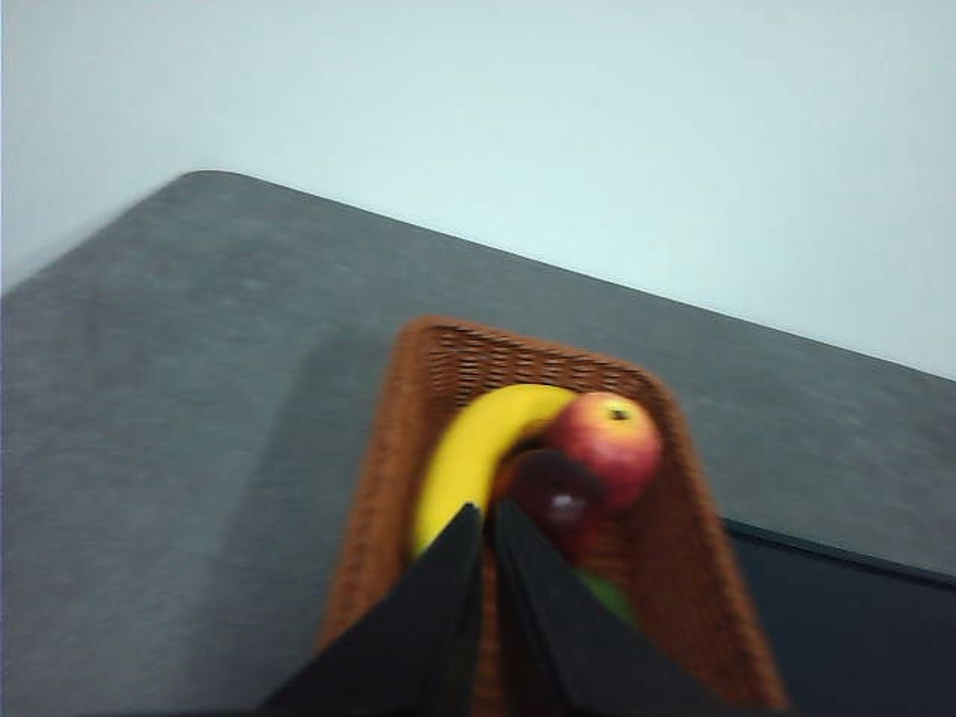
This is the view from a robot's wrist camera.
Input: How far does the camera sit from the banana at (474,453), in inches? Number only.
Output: 15.0
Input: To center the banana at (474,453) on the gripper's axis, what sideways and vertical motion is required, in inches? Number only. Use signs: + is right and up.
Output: (-0.4, -4.4)
